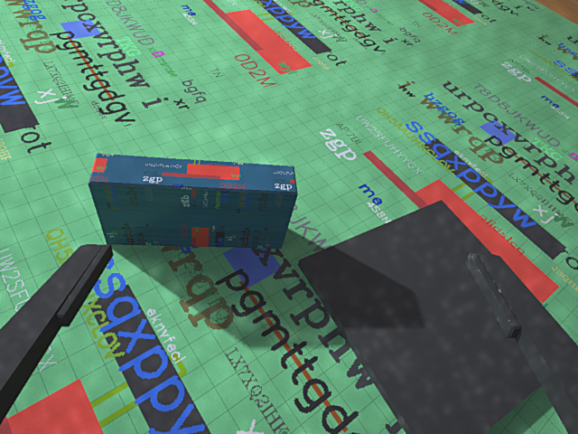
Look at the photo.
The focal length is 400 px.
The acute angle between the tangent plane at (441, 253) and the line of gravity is 90 deg.
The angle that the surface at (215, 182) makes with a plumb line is 90 deg.
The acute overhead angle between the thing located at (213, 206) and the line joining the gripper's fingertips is 6 deg.
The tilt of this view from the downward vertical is 39 deg.
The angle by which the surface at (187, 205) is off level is 90 deg.
